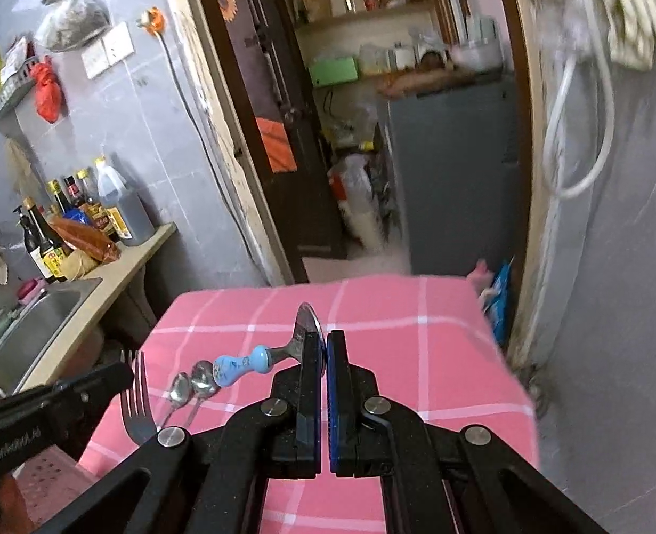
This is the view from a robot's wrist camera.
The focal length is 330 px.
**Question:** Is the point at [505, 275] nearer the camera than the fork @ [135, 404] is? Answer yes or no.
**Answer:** No.

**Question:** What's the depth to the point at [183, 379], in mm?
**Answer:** 350 millimeters.

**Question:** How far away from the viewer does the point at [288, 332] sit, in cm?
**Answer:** About 37.6 centimeters.

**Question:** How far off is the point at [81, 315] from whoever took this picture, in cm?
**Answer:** I'd estimate 54.4 centimeters.

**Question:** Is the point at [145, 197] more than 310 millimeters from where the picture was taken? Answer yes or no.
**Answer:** Yes.

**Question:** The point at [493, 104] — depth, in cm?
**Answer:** Its depth is about 83.6 centimeters.

